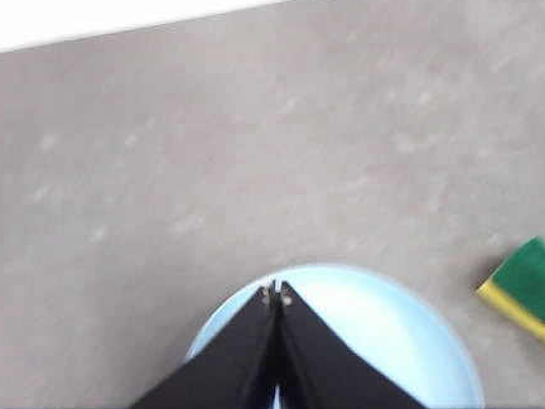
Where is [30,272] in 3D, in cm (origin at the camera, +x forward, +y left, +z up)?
(48.1, 20.1, -5.6)

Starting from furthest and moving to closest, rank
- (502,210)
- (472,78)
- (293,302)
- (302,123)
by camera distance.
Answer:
1. (472,78)
2. (302,123)
3. (502,210)
4. (293,302)

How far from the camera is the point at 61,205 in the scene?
1.758ft

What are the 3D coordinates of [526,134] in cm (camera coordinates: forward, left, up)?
(61.8, -27.5, 7.6)

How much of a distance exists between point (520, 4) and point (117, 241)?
0.666 m

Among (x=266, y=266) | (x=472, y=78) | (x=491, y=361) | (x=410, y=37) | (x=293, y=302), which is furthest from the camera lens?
(x=410, y=37)

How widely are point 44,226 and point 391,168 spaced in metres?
0.336

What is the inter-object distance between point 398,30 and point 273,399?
0.717 metres

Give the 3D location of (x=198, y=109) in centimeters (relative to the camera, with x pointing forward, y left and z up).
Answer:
(63.9, 8.3, 10.7)

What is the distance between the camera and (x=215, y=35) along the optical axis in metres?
0.745

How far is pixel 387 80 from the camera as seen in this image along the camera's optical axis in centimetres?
68.5

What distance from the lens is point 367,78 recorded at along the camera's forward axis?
2.254ft

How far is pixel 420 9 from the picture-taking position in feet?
2.640

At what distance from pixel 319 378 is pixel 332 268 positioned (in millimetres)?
379

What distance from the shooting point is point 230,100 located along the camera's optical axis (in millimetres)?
652

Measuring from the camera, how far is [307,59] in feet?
2.339

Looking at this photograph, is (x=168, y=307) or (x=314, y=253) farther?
(x=314, y=253)

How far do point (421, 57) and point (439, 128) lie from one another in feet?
0.461

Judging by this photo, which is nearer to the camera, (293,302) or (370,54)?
(293,302)

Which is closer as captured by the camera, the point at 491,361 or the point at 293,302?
the point at 293,302

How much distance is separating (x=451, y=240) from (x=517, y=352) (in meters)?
0.113

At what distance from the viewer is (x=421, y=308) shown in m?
0.447

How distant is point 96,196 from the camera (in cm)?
54.5
